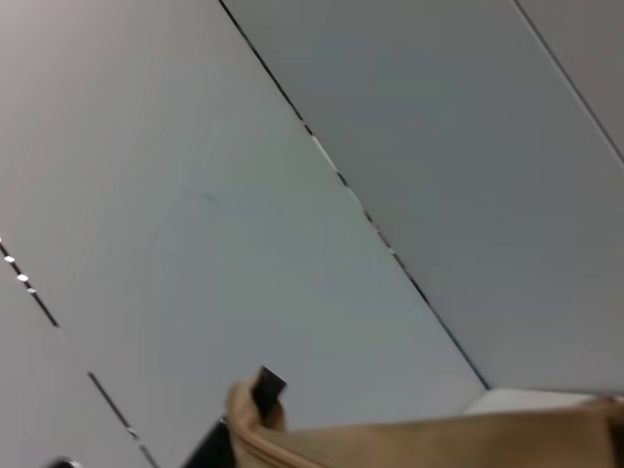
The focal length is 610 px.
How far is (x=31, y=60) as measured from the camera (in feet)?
2.52

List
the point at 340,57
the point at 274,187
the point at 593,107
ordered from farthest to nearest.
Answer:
1. the point at 274,187
2. the point at 340,57
3. the point at 593,107

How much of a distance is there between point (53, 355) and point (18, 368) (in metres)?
0.04

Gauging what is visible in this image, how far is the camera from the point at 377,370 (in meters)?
0.81

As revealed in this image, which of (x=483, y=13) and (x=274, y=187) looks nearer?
(x=483, y=13)

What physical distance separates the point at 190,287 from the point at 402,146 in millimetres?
317

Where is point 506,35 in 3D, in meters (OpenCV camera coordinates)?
(0.156, -0.160, 0.495)

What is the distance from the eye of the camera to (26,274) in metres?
0.73

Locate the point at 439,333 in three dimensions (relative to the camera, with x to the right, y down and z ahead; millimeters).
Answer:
(175, 136, 836)

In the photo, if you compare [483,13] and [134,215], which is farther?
[134,215]

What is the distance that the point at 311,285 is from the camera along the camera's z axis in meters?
0.81

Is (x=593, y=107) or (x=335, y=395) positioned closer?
(x=593, y=107)

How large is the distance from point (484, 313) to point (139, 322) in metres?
0.42

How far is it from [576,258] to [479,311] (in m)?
0.20

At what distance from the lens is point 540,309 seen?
643 millimetres

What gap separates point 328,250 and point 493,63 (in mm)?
370

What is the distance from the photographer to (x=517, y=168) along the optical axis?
22.03 inches

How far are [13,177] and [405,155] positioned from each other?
0.47 meters

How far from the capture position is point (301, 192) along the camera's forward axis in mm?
827

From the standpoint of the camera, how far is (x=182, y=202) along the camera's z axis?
78.8 centimetres

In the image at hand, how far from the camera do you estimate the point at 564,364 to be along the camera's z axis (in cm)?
66.3

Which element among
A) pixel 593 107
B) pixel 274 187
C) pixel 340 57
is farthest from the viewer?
pixel 274 187

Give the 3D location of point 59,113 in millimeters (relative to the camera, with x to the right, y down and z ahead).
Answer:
(-313, -149, 767)
